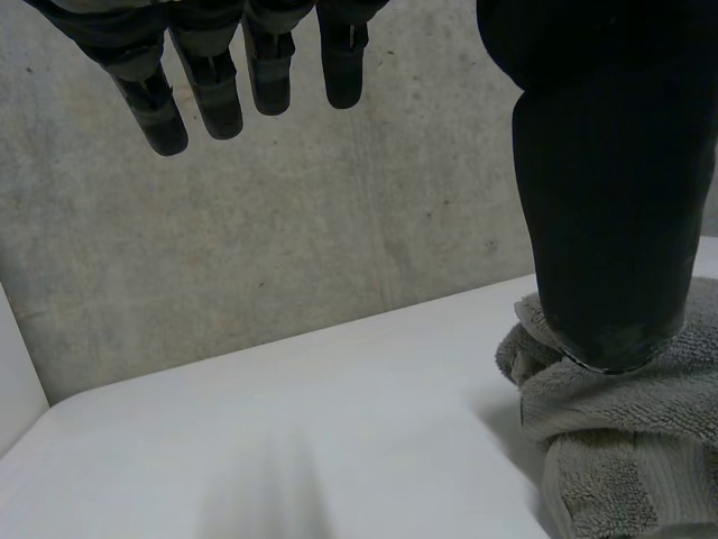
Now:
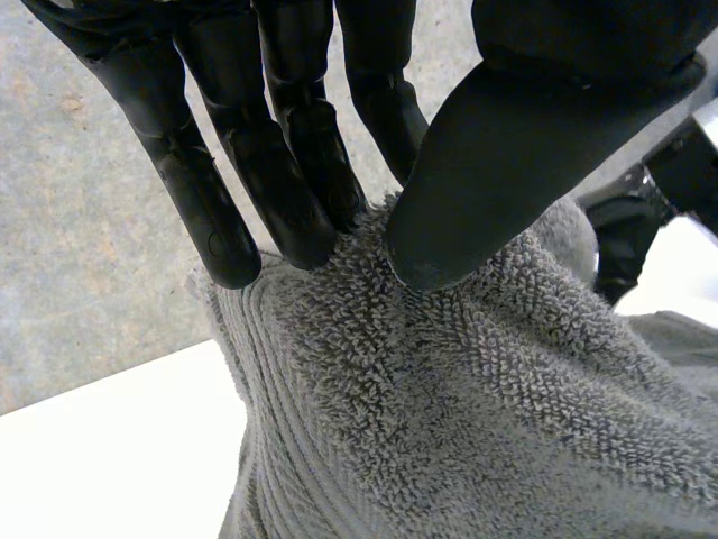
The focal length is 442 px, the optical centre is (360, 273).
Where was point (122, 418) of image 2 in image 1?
[208, 408]
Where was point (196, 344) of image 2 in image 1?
[280, 339]
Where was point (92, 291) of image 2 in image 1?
[187, 277]
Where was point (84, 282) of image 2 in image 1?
[181, 268]
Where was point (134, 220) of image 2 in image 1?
[232, 210]
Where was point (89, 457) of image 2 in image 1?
[177, 445]
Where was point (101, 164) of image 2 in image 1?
[207, 153]
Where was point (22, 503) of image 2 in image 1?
[117, 483]
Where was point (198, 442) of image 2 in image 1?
[284, 448]
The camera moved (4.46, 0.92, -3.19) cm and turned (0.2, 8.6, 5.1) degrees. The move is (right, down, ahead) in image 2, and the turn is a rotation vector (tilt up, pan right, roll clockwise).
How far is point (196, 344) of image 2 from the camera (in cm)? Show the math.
Match in image 1: (280, 339)
Lens distortion: small
With the camera's turn undone = (280, 339) rotated by (-0.2, -8.6, -5.1) degrees = (216, 353)
Parallax in x = 216 - 196 = 20 px
Pixels from centre = 216 - 360 = -144 px
Depth = (focal length * move right - pixels from centre * move ahead) / parallax = (442 * 4.46 - (-144) * (-3.19)) / 20 = (1971.32 - 459.36) / 20 = 1511.96 / 20 = 75.6 cm
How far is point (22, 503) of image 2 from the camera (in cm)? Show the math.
Match in image 1: (117, 483)
Lens distortion: small
With the camera's turn undone = (117, 483) rotated by (-0.2, -8.6, -5.1) degrees = (44, 532)
Parallax in y = 532 - 503 = 29 px
Pixels from centre = 532 - 273 = 259 px
Depth = (focal length * move down - pixels from centre * move ahead) / parallax = (442 * 0.92 - 259 * (-3.19)) / 29 = (406.64 - (-826.21)) / 29 = 1232.85 / 29 = 42.5 cm
